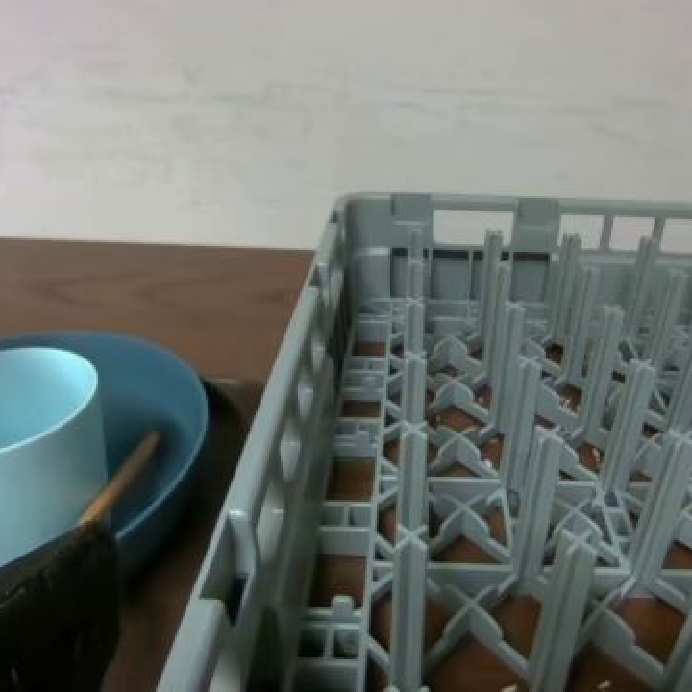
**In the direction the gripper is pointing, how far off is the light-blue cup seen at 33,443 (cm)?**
12.2 cm

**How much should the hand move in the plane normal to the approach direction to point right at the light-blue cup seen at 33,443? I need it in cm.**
Left 14.3 cm; down 5.9 cm

